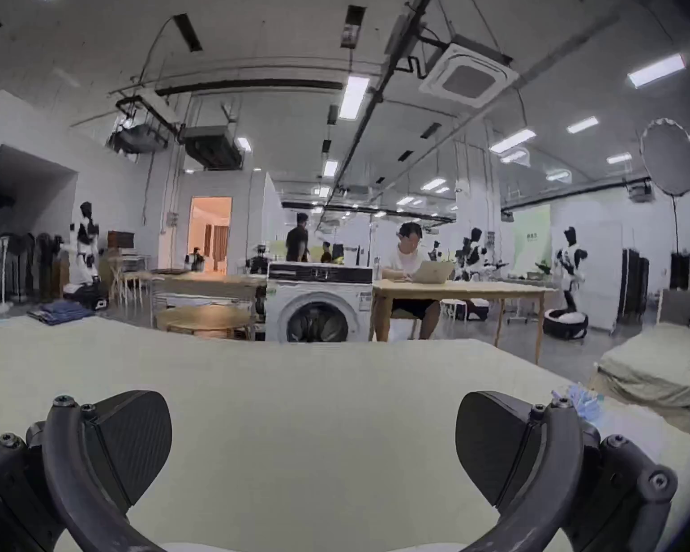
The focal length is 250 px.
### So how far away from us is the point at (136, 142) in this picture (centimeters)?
Close to 380.0 cm.

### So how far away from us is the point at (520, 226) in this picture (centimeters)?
Close to 448.9 cm.

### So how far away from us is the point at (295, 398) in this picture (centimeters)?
Close to 50.3 cm.

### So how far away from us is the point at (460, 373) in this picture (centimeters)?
Close to 67.5 cm.

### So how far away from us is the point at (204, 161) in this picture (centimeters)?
Close to 504.5 cm.

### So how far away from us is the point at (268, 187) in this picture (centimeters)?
Close to 636.3 cm.

